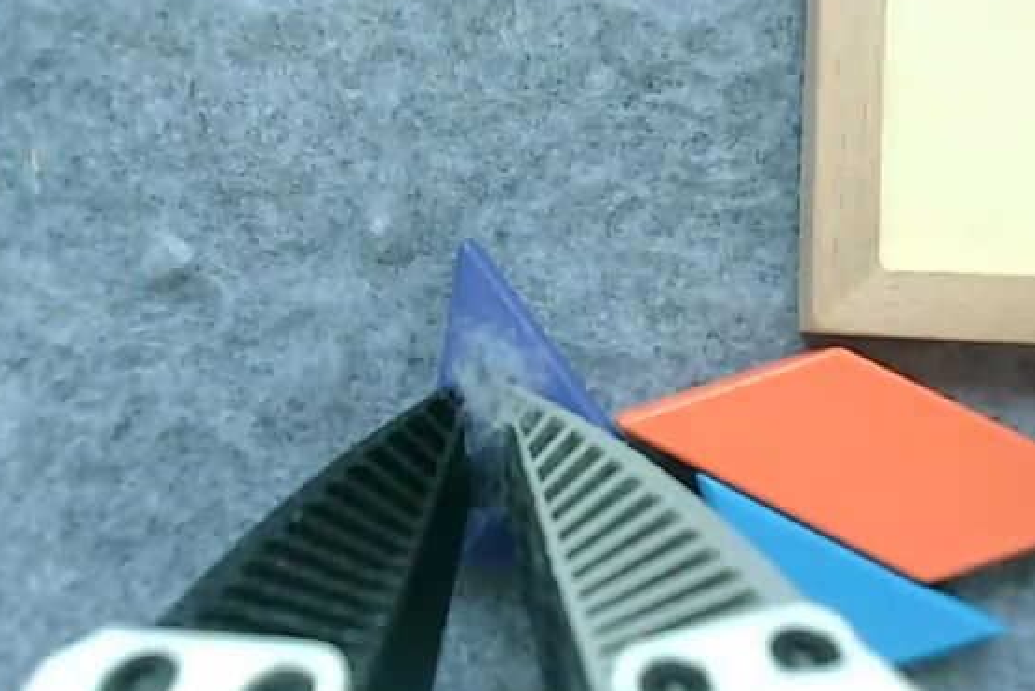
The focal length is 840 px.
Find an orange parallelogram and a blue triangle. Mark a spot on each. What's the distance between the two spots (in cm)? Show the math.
Orange parallelogram: pixel (916, 481), depth: about 11.8 cm
Blue triangle: pixel (907, 621), depth: about 11.7 cm
Offset in the image plane: about 1.9 cm
Depth offset = 11.8 - 11.7 = 0.1 cm
Straight-line distance = sqrt(offset in the image plane^2 + depth offset^2) = sqrt(1.9^2 + 0.1^2) = 1.9 cm
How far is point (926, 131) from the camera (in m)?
0.127
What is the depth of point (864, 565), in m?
0.118
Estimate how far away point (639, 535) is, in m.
0.092
